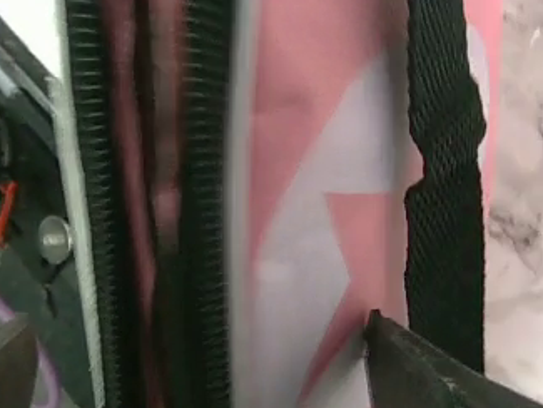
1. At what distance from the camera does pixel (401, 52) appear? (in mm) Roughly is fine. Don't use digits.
one hundred forty-two millimetres
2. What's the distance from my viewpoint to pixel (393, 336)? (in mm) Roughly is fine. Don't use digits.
one hundred twenty-eight millimetres
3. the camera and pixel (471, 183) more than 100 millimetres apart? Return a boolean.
true
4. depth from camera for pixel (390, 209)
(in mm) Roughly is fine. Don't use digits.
one hundred forty-seven millimetres
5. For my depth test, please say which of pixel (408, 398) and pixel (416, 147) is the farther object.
pixel (416, 147)
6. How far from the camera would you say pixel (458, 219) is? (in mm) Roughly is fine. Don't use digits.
one hundred fifty-three millimetres
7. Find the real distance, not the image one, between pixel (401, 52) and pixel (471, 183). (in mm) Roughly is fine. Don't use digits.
thirty-five millimetres
